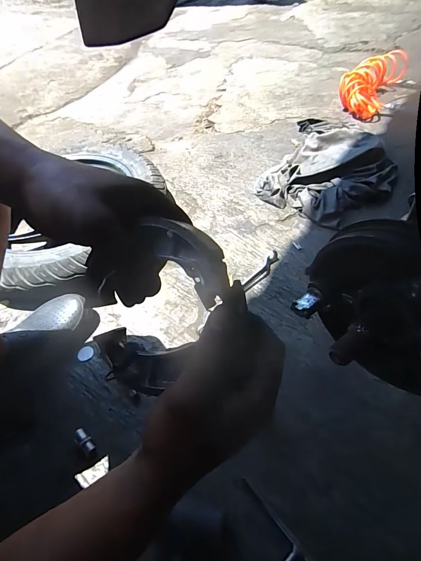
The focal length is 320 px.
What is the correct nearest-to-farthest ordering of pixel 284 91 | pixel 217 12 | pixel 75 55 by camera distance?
1. pixel 284 91
2. pixel 75 55
3. pixel 217 12

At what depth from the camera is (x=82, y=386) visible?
21.32 inches

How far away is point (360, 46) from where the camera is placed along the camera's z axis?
1481 mm

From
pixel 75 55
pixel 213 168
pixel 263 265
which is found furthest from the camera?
pixel 75 55

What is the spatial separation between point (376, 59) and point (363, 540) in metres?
1.403

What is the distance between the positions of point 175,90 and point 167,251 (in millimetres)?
1378

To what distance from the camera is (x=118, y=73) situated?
5.066 ft

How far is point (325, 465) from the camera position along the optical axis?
1.459 feet

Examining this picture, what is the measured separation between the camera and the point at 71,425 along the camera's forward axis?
1.638ft

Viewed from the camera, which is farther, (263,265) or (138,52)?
(138,52)

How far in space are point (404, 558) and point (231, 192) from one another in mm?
755

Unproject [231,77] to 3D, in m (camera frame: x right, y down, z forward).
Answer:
(0.093, -0.907, 1.409)

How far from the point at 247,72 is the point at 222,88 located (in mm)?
206

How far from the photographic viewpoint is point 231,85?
132.5 cm

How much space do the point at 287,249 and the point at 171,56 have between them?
155.7cm

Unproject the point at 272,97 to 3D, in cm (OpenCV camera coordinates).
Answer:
(23.6, -69.8, 120.7)

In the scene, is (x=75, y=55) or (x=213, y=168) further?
(x=75, y=55)

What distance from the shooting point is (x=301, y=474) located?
0.438 metres

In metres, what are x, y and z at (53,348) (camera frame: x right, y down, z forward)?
(-0.272, 0.119, 0.549)

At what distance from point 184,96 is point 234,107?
0.260 metres

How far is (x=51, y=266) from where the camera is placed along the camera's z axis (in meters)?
0.604

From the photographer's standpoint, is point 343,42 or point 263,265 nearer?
point 263,265

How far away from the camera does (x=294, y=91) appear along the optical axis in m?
1.229
